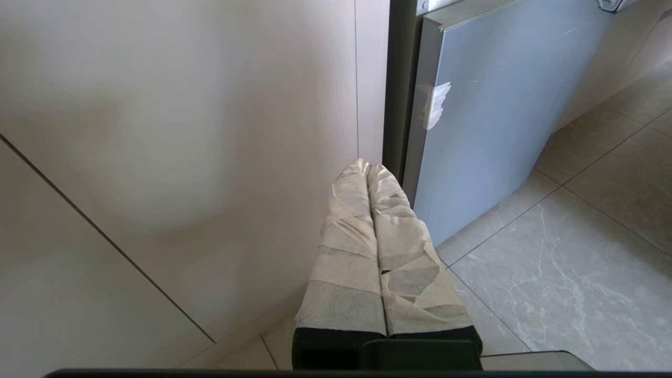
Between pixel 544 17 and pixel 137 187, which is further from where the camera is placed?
pixel 544 17

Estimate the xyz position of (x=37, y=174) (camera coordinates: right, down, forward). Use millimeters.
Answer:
(-339, -18, 400)

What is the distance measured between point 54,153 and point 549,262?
1264 millimetres

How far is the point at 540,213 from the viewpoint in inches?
47.93

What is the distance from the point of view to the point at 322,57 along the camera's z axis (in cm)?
52.6

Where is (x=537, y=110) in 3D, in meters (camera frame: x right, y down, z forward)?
(0.534, -0.209, 0.903)

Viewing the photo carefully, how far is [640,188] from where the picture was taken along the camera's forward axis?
125.9 centimetres

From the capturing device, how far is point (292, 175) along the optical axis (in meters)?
0.650

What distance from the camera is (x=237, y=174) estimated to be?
0.571 meters

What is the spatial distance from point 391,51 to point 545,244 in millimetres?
901

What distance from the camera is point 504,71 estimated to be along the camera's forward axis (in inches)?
27.11

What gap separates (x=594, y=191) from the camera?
126.2 cm

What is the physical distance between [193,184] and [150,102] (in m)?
0.148

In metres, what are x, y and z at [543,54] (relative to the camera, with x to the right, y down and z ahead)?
(0.451, -0.290, 0.740)

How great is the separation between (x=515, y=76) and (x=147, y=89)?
2.272ft

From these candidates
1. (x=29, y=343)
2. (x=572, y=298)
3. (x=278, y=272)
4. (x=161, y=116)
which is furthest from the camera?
(x=572, y=298)

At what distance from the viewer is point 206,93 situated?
1.491ft

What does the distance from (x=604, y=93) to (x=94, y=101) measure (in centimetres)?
175.1

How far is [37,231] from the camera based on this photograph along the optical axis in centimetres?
44.2

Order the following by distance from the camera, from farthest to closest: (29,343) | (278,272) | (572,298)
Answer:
1. (572,298)
2. (278,272)
3. (29,343)

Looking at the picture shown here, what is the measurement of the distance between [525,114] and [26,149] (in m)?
0.973

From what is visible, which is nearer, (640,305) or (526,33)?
(526,33)

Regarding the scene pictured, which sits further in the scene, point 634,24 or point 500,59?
point 634,24
